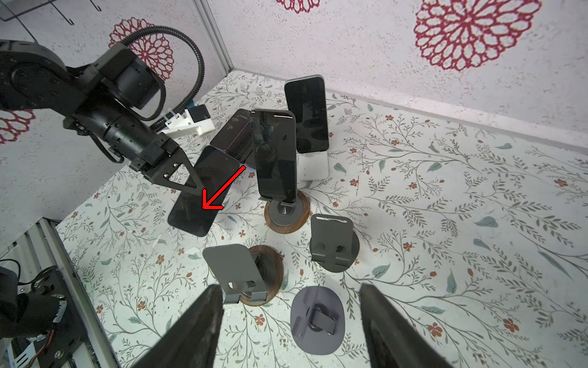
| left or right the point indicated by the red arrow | left |
